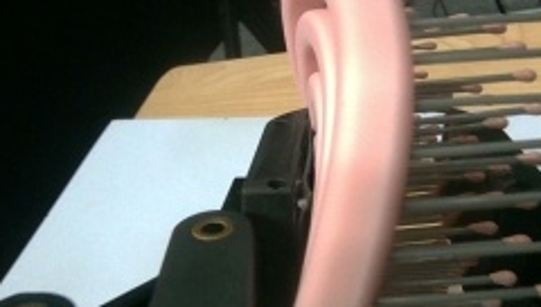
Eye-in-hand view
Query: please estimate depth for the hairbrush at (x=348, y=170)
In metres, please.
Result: 0.053 metres
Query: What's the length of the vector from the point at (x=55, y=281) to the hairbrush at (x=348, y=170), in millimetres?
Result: 462 millimetres
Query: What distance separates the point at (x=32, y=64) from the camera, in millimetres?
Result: 1114 millimetres
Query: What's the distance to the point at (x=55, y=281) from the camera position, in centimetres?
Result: 45.7 centimetres
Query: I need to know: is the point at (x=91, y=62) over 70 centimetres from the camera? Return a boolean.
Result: True
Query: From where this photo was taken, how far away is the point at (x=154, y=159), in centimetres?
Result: 48.3 centimetres
